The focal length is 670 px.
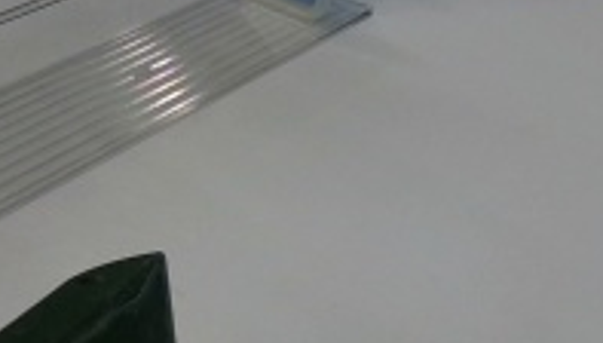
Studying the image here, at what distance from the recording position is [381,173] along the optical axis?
278 millimetres

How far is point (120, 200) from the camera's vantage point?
0.944 ft

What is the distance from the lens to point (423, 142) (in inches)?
11.40

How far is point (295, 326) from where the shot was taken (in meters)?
0.222

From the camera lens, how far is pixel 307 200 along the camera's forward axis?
10.66 inches

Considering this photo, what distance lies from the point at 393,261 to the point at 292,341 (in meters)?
0.047

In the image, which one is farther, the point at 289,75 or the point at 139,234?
the point at 289,75

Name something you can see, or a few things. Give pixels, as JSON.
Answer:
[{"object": "clear tray", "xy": [62, 71]}]

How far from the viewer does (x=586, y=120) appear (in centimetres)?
28.6

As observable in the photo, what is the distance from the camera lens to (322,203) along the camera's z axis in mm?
268

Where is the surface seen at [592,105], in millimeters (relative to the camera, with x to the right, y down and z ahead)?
(134, -31, 293)

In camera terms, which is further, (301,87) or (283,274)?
(301,87)

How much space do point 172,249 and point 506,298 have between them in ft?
0.411

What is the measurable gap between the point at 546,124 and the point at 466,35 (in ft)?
0.290

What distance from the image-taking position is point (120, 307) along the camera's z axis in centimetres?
7.7

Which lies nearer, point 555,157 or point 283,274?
point 283,274

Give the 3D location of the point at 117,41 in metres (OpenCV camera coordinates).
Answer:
(-0.097, -0.070, 0.394)

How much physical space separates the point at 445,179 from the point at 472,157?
0.74 inches
